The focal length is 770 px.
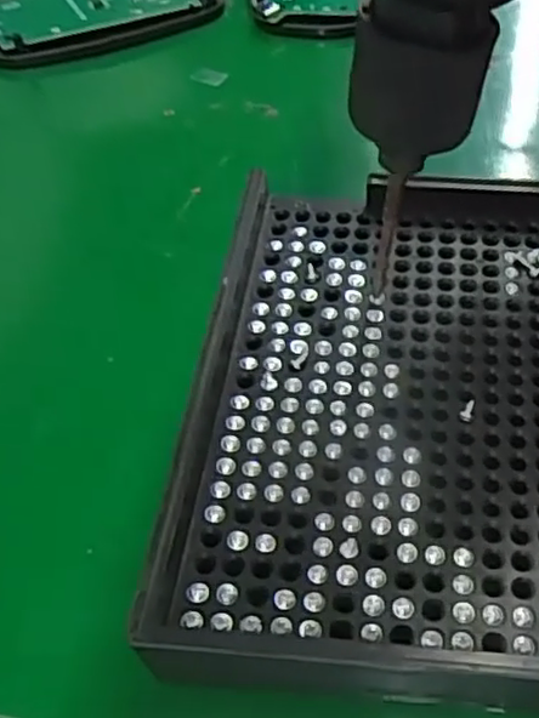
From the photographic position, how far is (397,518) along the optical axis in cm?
16.2

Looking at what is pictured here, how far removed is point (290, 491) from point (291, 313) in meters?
0.05

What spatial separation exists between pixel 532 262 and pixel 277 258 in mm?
70

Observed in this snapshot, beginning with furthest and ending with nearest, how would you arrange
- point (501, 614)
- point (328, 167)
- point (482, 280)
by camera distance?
1. point (328, 167)
2. point (482, 280)
3. point (501, 614)

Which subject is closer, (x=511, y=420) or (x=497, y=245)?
(x=511, y=420)

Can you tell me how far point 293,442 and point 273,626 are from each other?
43 millimetres

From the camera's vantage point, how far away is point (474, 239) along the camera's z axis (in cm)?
21.1

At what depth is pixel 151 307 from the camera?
246 millimetres

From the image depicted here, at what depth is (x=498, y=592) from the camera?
0.15 metres

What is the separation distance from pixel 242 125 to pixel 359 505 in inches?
6.44

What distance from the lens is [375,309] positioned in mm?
200

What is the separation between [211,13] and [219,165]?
3.58 inches

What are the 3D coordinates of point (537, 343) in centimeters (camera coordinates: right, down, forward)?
(6.8, -0.4, 18.7)

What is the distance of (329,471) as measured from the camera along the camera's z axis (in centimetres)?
17.2

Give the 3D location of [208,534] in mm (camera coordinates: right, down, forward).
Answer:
(-13, 38, 165)

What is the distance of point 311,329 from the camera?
199 millimetres

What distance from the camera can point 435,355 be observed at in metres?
0.19

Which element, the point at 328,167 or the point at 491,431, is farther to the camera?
the point at 328,167

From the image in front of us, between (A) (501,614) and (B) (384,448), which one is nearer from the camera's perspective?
(A) (501,614)

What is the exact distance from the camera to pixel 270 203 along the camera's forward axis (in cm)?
22.9

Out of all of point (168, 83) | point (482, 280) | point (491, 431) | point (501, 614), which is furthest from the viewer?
point (168, 83)

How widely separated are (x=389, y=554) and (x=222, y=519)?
37 millimetres

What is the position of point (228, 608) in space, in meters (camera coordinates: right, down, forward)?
(-0.008, 0.050, 0.155)
